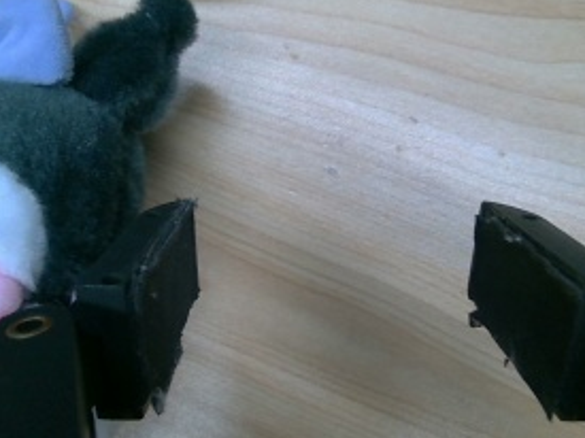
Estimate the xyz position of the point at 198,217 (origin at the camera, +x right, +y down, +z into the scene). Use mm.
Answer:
(-29, 0, 145)

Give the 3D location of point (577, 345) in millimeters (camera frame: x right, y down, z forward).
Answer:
(42, 19, 68)

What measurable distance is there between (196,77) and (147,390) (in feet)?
0.36

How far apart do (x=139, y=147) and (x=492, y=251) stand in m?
0.09

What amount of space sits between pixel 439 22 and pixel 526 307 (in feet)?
0.36

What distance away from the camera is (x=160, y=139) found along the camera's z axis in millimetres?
149

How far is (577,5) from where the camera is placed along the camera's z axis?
154 mm

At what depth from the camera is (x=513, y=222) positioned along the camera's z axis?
3.43 inches

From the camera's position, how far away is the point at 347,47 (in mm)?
153

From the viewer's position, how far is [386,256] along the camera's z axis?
0.14 meters

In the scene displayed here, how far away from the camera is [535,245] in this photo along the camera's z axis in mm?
80

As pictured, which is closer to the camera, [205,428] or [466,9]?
[205,428]

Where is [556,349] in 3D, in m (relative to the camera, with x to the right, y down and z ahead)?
(0.041, 0.020, 0.071)

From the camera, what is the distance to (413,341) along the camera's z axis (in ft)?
0.45

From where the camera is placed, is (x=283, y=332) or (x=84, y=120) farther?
(x=283, y=332)

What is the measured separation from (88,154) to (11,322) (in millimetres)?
47

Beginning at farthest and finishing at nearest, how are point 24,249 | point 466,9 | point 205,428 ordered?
point 466,9 → point 205,428 → point 24,249

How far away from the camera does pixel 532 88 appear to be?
15.0 centimetres

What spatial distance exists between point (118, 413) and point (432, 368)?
95mm

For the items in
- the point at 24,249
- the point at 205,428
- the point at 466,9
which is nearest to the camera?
the point at 24,249

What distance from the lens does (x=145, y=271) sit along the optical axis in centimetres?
7.2

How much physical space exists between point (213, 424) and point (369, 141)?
0.320 feet
